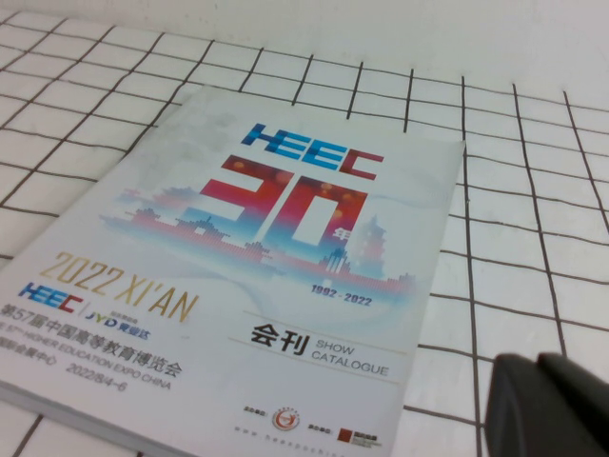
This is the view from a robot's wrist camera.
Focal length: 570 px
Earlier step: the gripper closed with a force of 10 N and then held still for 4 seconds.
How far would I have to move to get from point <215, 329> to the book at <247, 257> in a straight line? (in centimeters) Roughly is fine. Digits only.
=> 6
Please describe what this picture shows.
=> A show catalogue with a mostly white cover and colourful lettering lies on a white surface marked with a black grid, with a dark object partly visible at the lower right.
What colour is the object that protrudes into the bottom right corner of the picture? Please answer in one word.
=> Black
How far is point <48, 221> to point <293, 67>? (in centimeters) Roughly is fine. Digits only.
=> 29
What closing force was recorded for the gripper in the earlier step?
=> 10 N
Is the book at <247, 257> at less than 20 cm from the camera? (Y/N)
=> N
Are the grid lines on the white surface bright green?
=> No, the grid lines are black.
